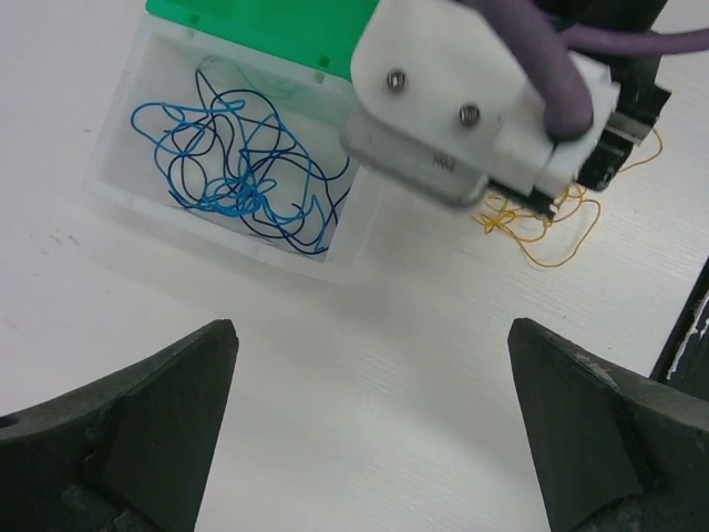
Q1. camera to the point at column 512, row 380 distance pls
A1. The depth is 34.4 cm.

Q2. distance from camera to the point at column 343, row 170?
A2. It's about 35.6 cm away.

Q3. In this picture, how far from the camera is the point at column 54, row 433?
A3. Approximately 7.0 cm.

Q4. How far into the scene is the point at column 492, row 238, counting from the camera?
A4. It's roughly 34.8 cm from the lens.

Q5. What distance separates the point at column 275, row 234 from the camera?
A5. I'd estimate 36.2 cm.

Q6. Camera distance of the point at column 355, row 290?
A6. The point at column 355, row 290 sits about 36.3 cm away.

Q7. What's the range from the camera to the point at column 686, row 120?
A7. 32.9 cm from the camera.

